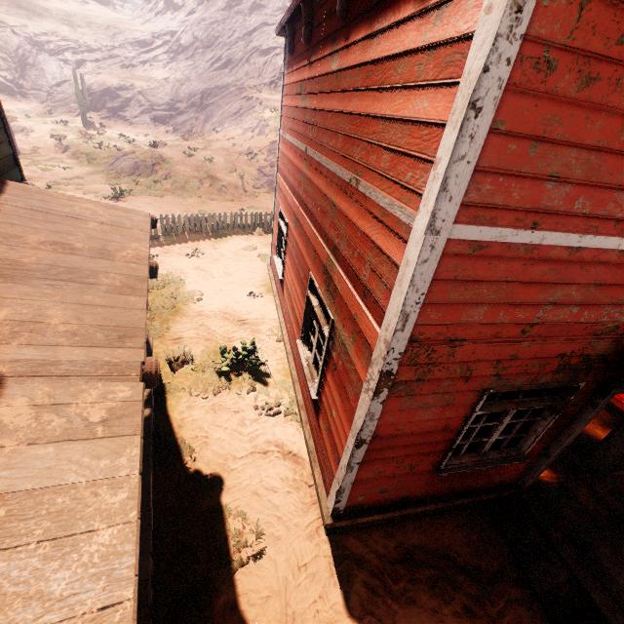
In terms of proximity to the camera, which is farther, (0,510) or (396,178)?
(396,178)

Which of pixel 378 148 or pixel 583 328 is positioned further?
pixel 583 328

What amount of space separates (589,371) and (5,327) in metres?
5.73

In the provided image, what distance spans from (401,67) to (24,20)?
66979 mm

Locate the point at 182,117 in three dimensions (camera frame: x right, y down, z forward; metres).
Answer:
(-15.04, -22.64, 36.31)

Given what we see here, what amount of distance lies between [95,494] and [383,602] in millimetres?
4576

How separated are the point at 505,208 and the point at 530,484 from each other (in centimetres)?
485

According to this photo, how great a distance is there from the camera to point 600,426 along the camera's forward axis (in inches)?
253

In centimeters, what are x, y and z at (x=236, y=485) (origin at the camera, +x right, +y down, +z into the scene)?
(-130, 297, 536)

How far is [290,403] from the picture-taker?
6828mm

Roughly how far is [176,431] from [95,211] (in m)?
4.12

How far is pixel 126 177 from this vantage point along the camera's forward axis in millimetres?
19625

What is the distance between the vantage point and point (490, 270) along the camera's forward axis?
2459 mm

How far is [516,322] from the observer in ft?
9.36

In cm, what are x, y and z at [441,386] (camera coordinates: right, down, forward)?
(131, 76, 317)

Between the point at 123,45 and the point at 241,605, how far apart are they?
64.7 meters

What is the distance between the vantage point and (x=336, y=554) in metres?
4.71

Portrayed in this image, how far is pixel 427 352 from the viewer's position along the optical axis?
2.82m

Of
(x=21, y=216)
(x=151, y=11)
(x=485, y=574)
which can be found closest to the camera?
(x=21, y=216)

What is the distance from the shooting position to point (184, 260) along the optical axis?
12.2 metres

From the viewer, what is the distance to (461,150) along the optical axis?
6.10ft

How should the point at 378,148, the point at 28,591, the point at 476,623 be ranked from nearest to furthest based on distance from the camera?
the point at 28,591, the point at 378,148, the point at 476,623

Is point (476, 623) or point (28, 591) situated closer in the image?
point (28, 591)
